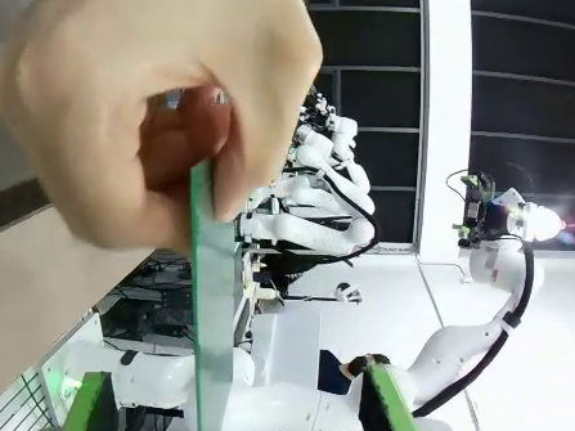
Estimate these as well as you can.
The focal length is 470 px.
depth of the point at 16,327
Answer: 54.4 cm
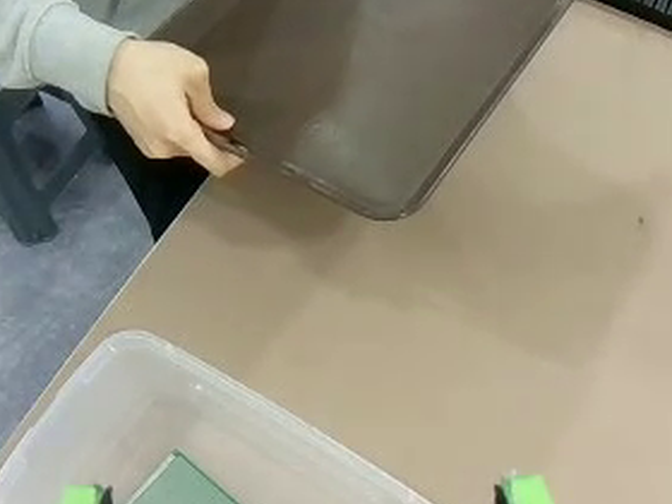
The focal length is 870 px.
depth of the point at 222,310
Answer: 80.5 cm
